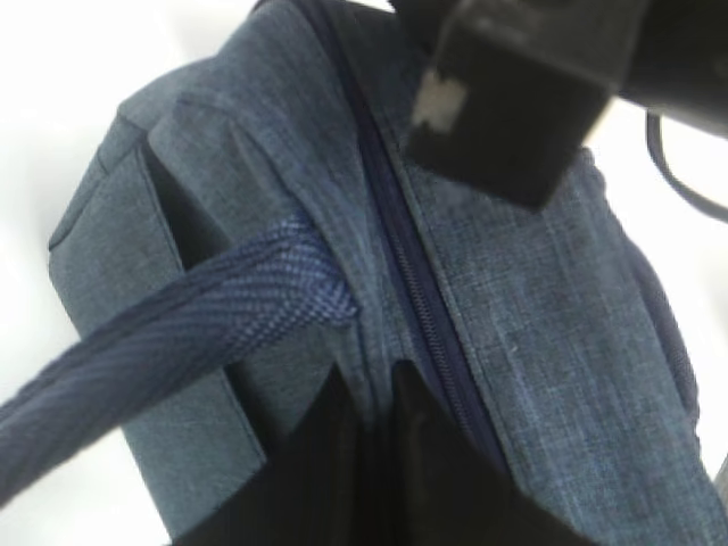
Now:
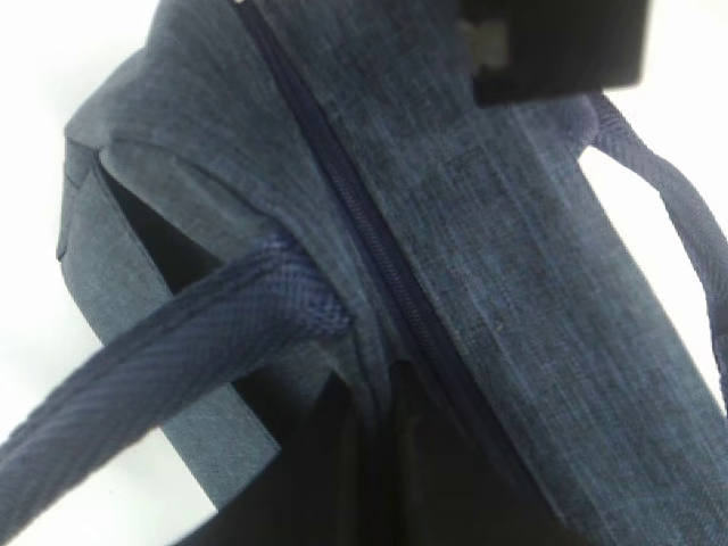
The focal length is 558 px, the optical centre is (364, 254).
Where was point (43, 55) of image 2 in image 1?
[53, 89]
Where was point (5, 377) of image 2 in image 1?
out of view
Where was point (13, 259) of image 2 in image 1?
out of view
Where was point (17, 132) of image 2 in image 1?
[1, 157]
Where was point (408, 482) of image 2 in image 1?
on the gripper
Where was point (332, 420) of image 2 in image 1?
on the gripper
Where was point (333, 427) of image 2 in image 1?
on the gripper
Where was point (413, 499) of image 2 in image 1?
on the gripper
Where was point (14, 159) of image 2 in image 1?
out of view
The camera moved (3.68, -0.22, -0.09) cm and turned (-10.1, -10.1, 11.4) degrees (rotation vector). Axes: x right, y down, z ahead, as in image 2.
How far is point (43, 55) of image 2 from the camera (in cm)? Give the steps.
Match in image 1: (53, 89)
Lens distortion: small
Without the rotation = (53, 89) rotated by (10.1, 10.1, -11.4) degrees = (123, 50)
Disparity in x = 123 − 43 = 80 px
Pixels from centre = 123 − 364 = -241 px
Depth = (focal length × move right − pixels from centre × move ahead) / disparity = (558 × 3.68 − (-241) × (-0.09)) / 80 = (2053.44 − 21.69) / 80 = 2031.75 / 80 = 25.4 cm
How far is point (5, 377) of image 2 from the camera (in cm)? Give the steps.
Match in image 1: out of view, so can't triangulate
Depth by eye ≈ 24.9 cm
